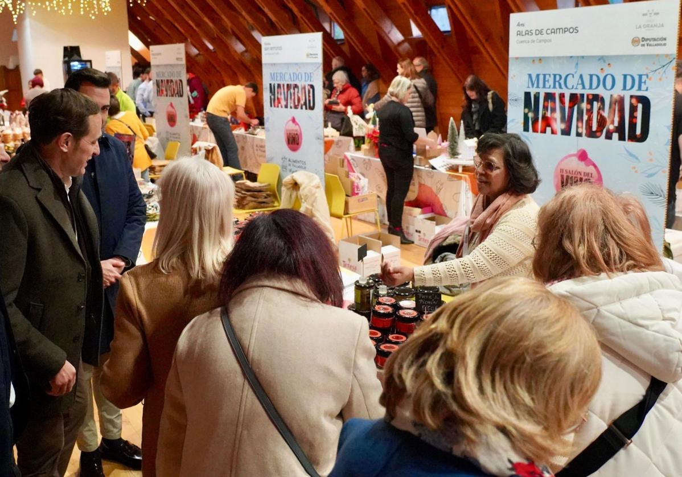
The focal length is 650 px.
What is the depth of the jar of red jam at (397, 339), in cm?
217.4
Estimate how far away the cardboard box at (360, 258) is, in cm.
409.4
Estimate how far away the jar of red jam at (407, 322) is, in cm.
222.3
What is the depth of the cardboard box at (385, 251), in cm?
388.9
